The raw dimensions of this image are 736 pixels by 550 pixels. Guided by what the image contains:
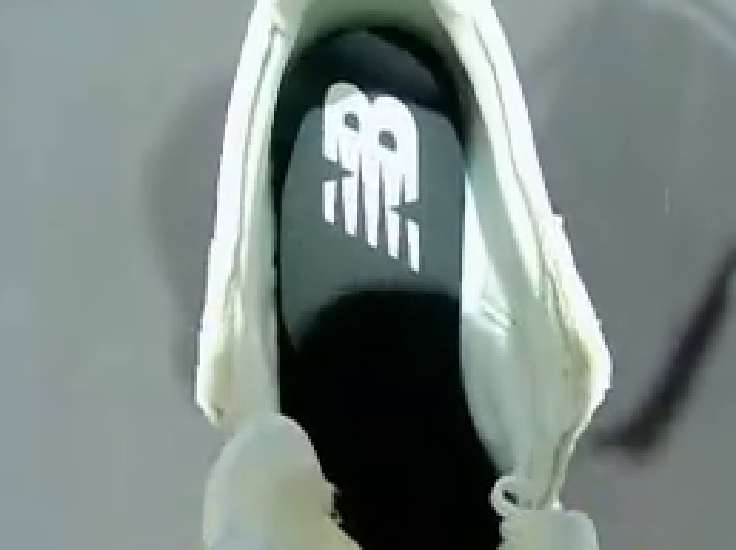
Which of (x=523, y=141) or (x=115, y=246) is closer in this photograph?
(x=523, y=141)

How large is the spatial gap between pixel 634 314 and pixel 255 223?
0.15 m

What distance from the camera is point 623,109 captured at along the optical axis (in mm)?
229

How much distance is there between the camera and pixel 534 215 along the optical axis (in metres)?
0.13

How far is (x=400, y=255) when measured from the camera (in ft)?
0.61

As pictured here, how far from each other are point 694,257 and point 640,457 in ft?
0.28

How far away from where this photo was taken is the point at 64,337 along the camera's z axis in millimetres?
229

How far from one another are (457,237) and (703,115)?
0.14 metres

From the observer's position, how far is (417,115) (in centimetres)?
18.4

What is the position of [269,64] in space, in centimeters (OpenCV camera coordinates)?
(-2.4, -5.2, 14.2)

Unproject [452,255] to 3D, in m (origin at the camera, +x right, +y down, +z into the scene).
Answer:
(0.026, -0.006, 0.185)

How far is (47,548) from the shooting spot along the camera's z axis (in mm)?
222

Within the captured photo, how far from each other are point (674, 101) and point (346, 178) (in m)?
0.15

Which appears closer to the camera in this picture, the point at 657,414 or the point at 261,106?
the point at 261,106

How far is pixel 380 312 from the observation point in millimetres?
186

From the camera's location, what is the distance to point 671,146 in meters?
0.23

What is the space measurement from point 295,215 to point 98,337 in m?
0.10

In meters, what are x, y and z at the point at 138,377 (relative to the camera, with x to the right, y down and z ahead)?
(-0.092, 0.039, 0.227)

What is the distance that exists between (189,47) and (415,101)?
11.3 cm

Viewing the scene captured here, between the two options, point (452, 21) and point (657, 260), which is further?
point (657, 260)

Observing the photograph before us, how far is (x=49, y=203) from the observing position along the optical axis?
23.4cm
